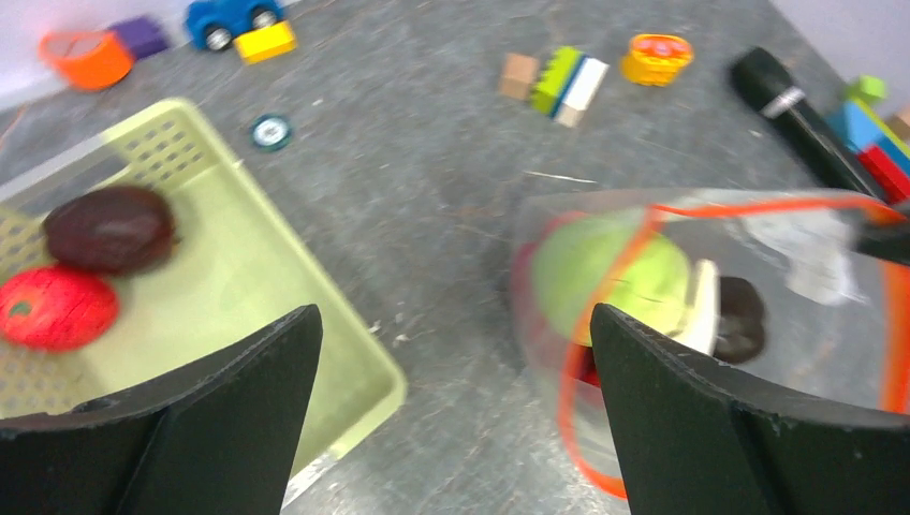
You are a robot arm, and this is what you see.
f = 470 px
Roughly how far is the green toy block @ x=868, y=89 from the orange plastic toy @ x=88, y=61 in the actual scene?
about 78.5 centimetres
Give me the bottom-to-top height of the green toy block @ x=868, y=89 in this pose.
about 2.6 centimetres
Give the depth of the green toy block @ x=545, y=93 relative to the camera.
about 45.3 centimetres
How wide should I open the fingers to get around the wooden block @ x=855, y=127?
about 4.8 centimetres
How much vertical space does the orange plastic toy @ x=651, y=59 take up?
about 3.3 centimetres
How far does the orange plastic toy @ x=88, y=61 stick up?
about 3.3 centimetres
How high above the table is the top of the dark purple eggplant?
about 7.0 centimetres
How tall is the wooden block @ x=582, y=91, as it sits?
about 3.2 centimetres
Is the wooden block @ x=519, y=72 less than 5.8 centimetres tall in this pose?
yes
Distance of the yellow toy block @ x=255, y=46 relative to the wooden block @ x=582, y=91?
about 32.6 centimetres
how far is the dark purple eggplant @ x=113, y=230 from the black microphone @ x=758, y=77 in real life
about 60.3 centimetres
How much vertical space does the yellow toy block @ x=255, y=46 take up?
about 1.5 centimetres
